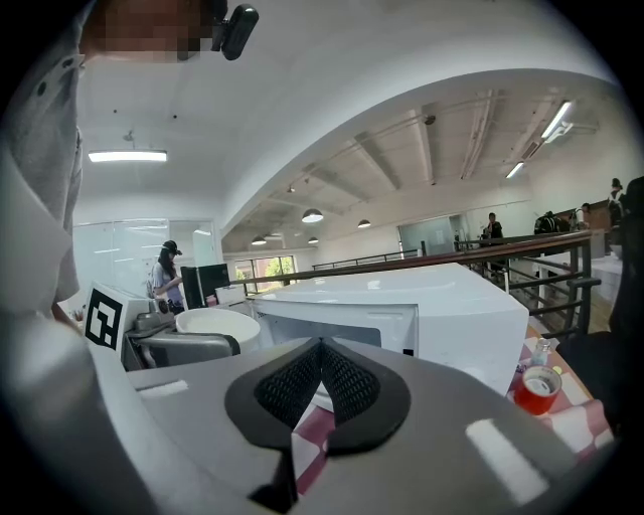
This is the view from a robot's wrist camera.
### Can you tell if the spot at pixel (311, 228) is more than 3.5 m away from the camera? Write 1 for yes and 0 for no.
1

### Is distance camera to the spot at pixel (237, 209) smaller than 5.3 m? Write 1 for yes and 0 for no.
1

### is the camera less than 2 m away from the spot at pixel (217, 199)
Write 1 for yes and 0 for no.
0

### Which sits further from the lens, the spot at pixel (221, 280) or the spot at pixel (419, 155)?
I think the spot at pixel (419, 155).

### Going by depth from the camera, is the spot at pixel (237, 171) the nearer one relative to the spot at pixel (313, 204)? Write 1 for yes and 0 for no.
1

